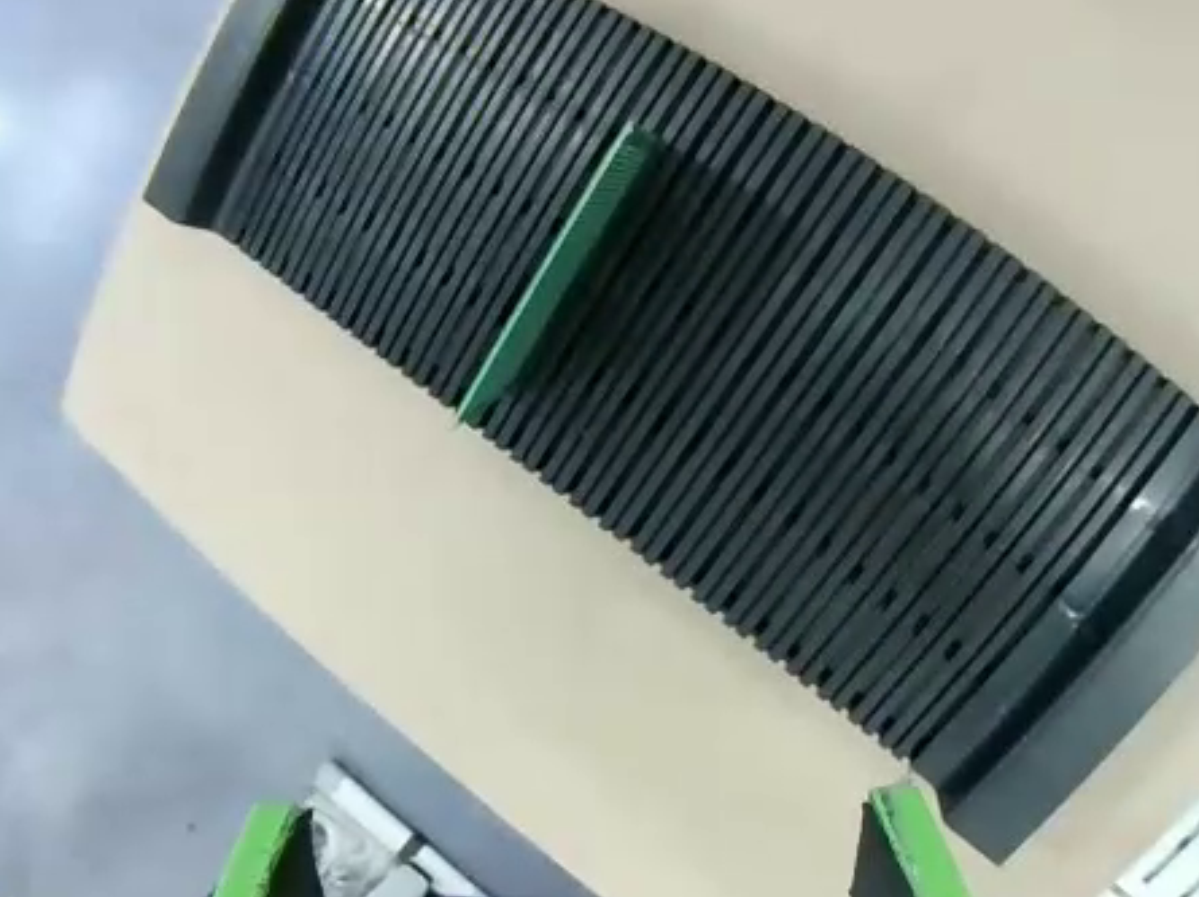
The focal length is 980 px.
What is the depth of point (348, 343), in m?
0.435
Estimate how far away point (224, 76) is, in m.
0.389
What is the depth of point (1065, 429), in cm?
31.9
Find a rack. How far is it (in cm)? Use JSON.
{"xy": [812, 397], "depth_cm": 35.3}
